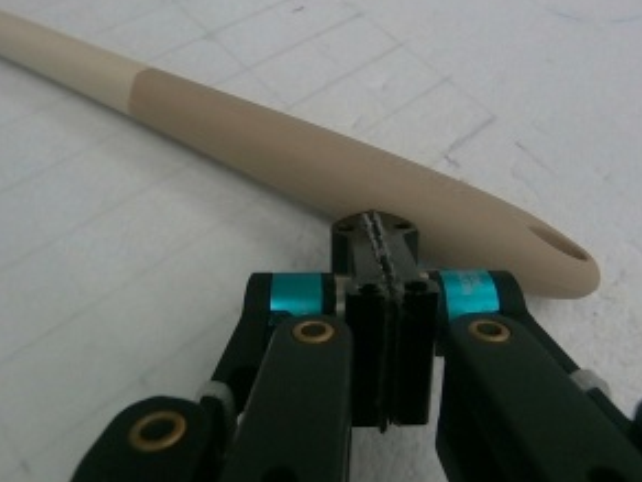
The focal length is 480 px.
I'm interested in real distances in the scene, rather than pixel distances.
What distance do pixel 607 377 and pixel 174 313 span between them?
9.5 cm

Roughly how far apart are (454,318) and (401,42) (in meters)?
0.111

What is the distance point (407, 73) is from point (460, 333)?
0.342 ft

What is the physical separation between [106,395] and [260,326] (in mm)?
42

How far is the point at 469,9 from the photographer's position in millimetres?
168

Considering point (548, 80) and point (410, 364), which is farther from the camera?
point (548, 80)

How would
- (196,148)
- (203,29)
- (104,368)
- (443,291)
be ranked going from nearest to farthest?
(443,291) → (104,368) → (196,148) → (203,29)

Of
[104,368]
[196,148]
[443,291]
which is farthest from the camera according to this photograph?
[196,148]

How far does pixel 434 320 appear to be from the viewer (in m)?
0.072

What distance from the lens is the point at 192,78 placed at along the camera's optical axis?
0.449 ft

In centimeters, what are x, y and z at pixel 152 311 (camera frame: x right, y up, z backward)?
(-3.6, -1.5, -10.2)

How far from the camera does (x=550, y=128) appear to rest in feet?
0.464

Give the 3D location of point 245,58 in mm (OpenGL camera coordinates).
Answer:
(-23, 55, -143)

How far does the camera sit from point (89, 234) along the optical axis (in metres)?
0.109

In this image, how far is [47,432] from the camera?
89 millimetres

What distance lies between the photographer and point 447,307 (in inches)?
2.91

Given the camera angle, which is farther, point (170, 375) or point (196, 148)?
point (196, 148)

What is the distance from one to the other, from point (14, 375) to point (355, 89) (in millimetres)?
111

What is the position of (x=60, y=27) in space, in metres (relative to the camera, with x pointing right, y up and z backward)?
(-0.078, 0.064, -0.142)

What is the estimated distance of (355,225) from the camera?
8.9cm

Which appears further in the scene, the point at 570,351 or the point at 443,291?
the point at 570,351

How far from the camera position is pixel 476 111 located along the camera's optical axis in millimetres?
142

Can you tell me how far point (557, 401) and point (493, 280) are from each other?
0.025 meters
